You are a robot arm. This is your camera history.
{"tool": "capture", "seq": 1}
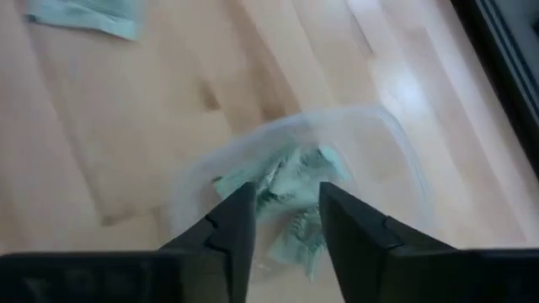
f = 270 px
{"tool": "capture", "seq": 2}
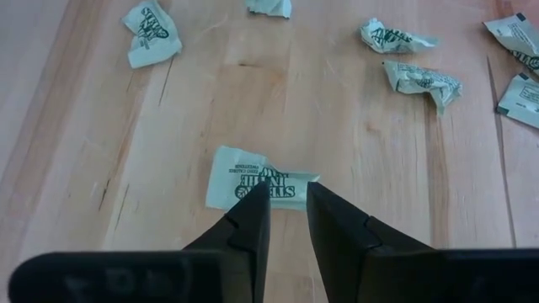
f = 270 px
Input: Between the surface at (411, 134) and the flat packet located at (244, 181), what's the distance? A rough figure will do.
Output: 104 mm
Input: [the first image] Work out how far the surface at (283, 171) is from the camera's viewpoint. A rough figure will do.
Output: 161 mm
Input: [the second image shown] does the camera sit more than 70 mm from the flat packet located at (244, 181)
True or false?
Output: true
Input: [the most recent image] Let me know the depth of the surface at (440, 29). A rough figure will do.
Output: 189 mm
